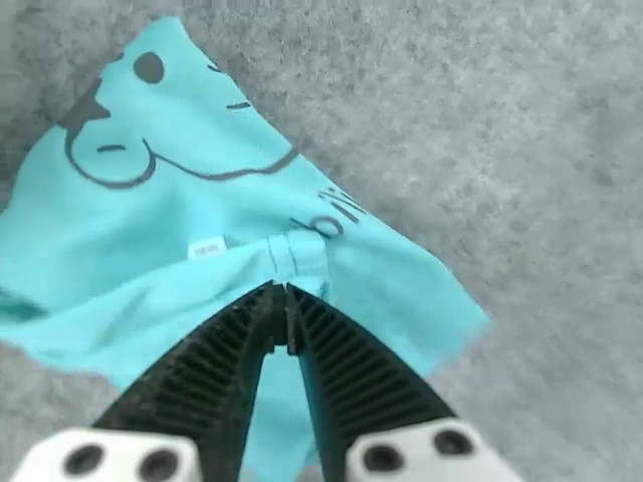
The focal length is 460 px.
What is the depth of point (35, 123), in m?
0.167
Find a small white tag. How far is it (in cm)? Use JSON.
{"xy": [213, 246], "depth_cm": 16.3}
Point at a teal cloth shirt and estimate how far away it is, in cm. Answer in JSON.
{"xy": [164, 201], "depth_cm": 15.9}
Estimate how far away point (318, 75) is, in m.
0.173
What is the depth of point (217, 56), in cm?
16.6
